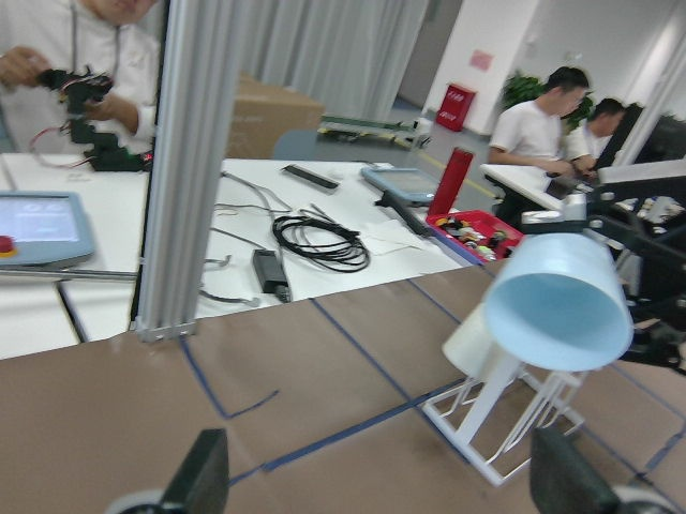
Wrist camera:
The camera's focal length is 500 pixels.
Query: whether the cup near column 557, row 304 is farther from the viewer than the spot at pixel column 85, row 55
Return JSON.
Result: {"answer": false}
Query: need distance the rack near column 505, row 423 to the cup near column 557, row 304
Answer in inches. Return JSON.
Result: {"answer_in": 14.9}
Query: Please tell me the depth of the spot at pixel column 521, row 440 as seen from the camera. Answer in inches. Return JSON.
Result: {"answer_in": 26.8}
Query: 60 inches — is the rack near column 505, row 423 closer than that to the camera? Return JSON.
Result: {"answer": true}
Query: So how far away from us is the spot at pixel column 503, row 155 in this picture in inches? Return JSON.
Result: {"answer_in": 103.1}
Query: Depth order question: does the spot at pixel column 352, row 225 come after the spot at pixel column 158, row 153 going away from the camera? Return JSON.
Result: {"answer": true}
